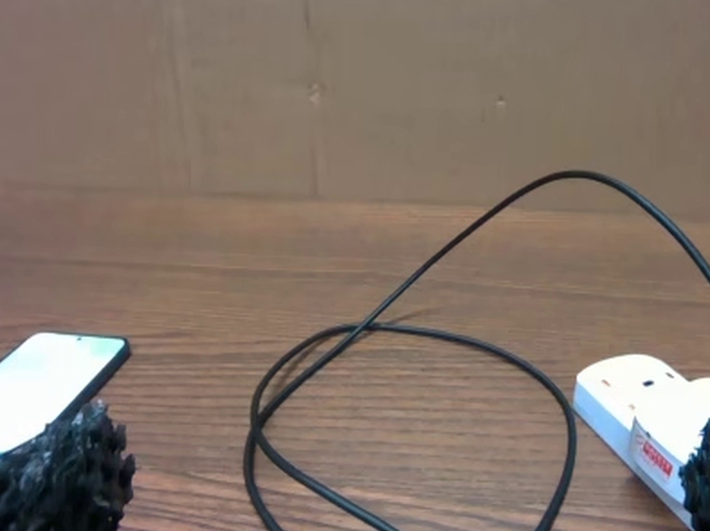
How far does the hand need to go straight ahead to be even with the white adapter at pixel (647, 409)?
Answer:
15.4 cm
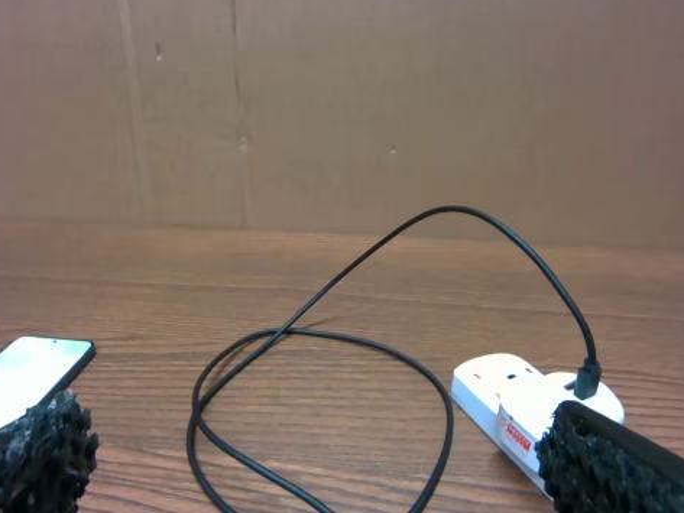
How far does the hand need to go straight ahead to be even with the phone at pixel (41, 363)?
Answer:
23.2 cm
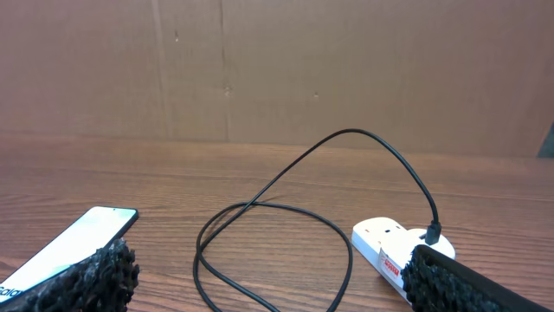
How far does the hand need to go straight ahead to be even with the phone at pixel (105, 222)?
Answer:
23.3 cm
